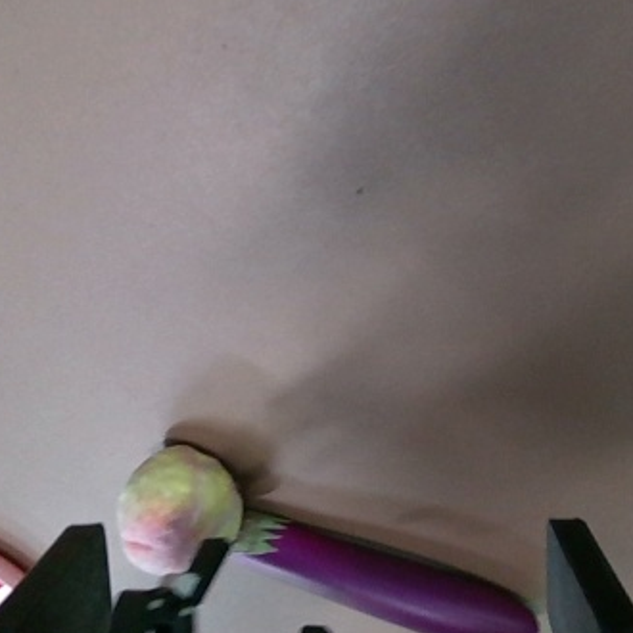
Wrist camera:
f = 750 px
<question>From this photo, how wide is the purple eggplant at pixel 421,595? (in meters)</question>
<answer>roughly 0.041 meters</answer>
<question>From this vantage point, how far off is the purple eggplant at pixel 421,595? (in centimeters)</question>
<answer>roughly 46.3 centimeters</answer>
